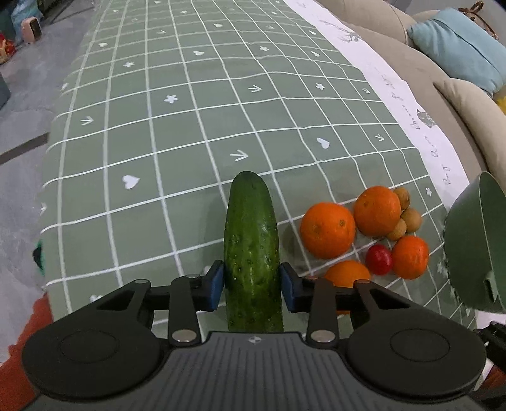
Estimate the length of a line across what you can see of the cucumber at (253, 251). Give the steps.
Real span ≈ 3.4 cm
Opposite edges: (224, 253), (278, 250)
Apparent span = √((278 - 224)² + (253 - 250)²) = 54 px
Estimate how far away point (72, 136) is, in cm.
18.4
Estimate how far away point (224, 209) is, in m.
0.192
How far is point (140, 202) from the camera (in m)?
0.179
